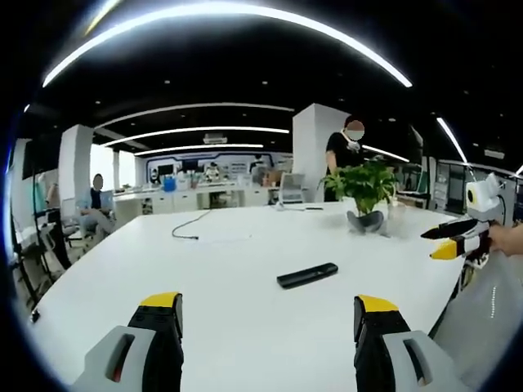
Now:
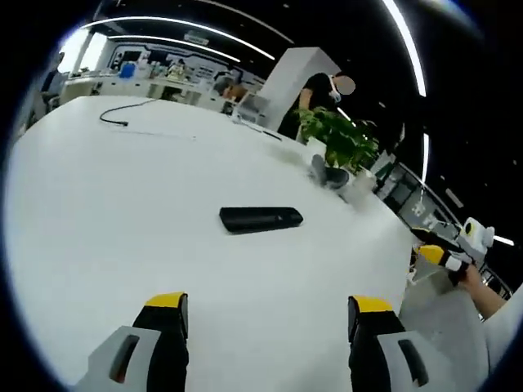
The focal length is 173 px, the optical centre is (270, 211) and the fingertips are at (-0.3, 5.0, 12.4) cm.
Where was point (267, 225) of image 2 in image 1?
[311, 279]
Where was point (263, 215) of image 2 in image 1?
[307, 273]
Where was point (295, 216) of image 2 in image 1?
[331, 267]
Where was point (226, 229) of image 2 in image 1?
[282, 288]
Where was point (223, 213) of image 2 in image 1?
[279, 279]
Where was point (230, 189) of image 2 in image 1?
[285, 262]
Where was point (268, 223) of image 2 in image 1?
[312, 277]
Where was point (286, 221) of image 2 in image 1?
[325, 272]
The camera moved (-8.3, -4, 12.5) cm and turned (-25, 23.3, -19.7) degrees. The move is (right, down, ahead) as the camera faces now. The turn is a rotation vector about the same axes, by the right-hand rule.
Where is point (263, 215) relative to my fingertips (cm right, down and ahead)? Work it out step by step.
Match in image 1: (307, 273)
Lens distortion: small
Corrected for the turn = (307, 273) rotated by (25, -23.3, 19.7) degrees = (227, 192)
Shift in x = 227 - 263 = -36 px
Pixels from centre = 227 - 270 = -43 px
Depth = (focal length * move right - pixels from centre * move ahead) / shift = (173 * (-8.3) - (-43) * 12.5) / (-36) = (-1435.9 - (-537.5)) / (-36) = -898.4 / (-36) = 25.0 cm
Right of the camera = (x - centre x) * depth / focal length = (263 - 270) * 25.0 / 173 = -1.0 cm
Down from the camera = (y - centre y) * depth / focal length = (215 - 211) * 25.0 / 173 = 0.6 cm
From the fingertips = (right, down, depth) - fingertips = (-1.0, 0.6, 25.0) - (-0.3, 5.0, 12.4) = (-0.7, -4.4, 12.6) cm
Between the fingers? no
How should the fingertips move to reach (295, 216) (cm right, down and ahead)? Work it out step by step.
Match in image 1: (331, 267)
Lens distortion: too large to triangulate
Depth: about 30.1 cm
Right of the camera: about 4.3 cm
Down from the camera: about 0.7 cm
From the fingertips = (right, down, depth) - fingertips = (4.3, 0.7, 30.1) - (-0.3, 5.0, 12.4) = (4.6, -4.3, 17.7) cm
Between the fingers? no
